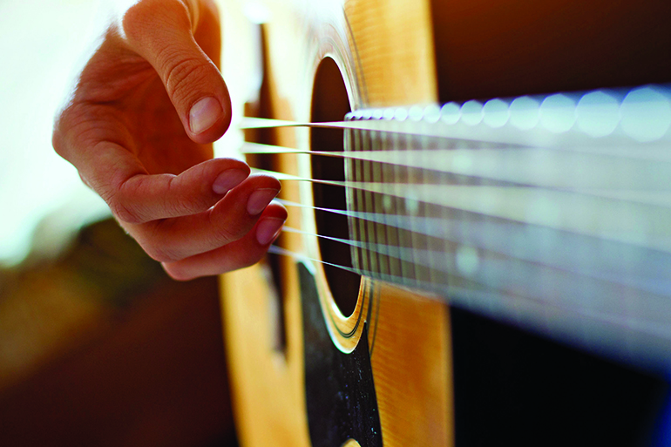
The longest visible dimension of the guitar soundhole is 0.098 metres.
